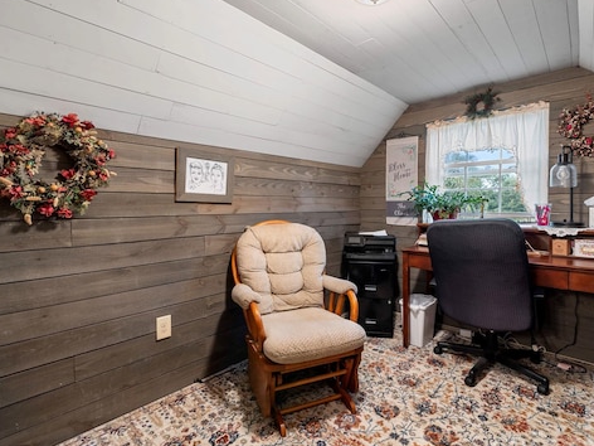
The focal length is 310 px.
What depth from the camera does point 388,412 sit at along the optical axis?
1.74 metres

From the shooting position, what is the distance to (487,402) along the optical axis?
1.79m

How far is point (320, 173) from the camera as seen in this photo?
289 cm

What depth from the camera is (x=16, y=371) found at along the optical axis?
4.81 ft

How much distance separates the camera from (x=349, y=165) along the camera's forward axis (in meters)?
3.19

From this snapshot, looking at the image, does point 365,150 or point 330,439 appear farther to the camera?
point 365,150

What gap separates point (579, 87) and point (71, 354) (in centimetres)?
354

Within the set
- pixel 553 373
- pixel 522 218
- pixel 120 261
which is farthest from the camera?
pixel 522 218

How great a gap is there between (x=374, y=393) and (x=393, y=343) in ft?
2.37

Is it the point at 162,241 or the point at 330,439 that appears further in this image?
the point at 162,241

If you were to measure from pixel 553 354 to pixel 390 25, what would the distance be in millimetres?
2567

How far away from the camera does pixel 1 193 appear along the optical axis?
4.31 feet

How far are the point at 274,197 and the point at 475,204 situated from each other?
1657 millimetres

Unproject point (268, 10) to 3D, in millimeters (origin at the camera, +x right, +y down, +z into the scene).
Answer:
(-139, -1085, 1567)

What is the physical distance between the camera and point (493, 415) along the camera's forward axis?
1.69 m

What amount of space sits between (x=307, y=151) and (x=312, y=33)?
1035 millimetres

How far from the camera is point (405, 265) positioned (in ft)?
7.94

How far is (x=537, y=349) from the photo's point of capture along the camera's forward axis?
7.30 feet

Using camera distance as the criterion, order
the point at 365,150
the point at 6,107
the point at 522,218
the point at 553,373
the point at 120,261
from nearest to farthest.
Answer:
the point at 6,107 < the point at 120,261 < the point at 553,373 < the point at 522,218 < the point at 365,150

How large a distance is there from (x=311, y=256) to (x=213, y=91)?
48.8 inches

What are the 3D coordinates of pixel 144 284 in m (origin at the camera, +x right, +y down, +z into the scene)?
(-0.86, 0.34, 1.83)

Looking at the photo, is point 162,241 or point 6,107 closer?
point 6,107

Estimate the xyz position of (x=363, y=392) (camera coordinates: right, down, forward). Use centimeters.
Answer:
(41, 102, 192)
